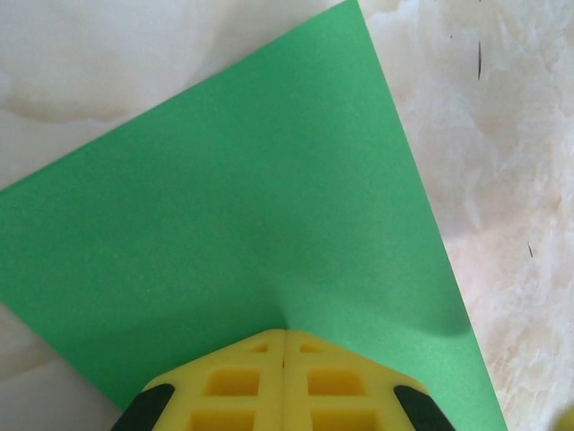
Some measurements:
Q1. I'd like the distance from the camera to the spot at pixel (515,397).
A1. 0.190m

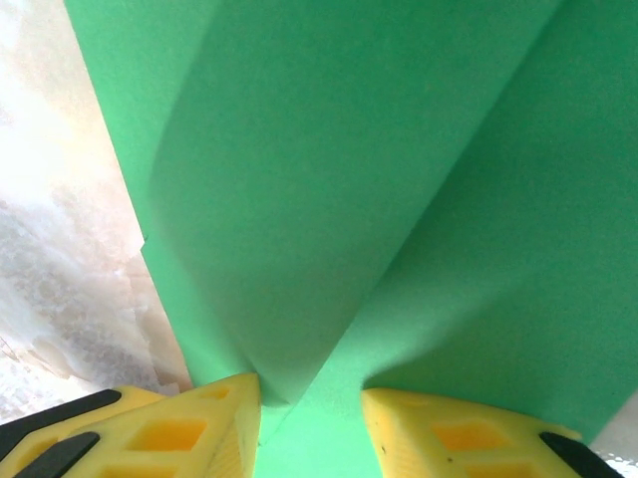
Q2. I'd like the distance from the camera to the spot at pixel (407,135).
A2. 0.050m

